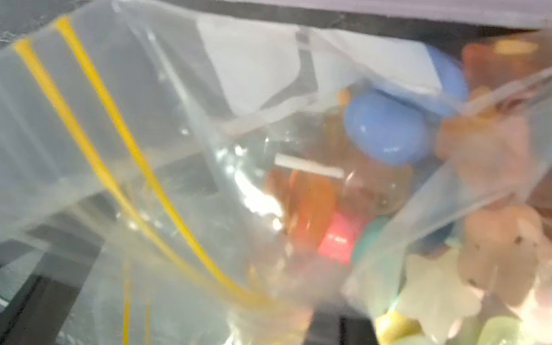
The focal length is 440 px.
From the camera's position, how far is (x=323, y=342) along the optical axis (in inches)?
3.41

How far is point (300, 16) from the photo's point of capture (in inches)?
5.24

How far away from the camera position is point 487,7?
102 millimetres

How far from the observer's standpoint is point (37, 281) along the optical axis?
0.444ft

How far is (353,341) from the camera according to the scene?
85 millimetres

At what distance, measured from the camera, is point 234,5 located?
0.471ft

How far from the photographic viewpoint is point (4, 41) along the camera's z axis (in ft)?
0.71
